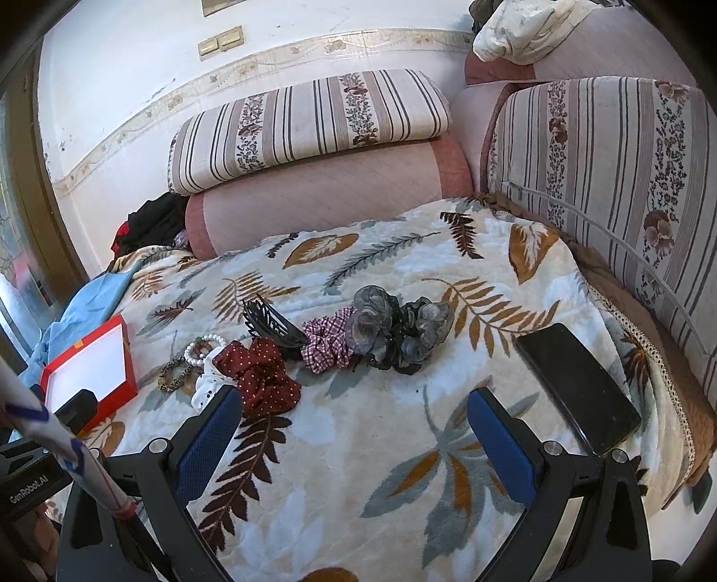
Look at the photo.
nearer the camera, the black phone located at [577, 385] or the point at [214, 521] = the point at [214, 521]
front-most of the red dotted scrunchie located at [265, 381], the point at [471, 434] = the point at [471, 434]
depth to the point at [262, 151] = 54 cm
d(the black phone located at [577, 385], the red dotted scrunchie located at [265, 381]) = 30 cm
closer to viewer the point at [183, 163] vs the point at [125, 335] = the point at [125, 335]
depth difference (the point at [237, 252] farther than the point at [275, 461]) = 43 cm
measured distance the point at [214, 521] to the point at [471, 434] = 23 cm
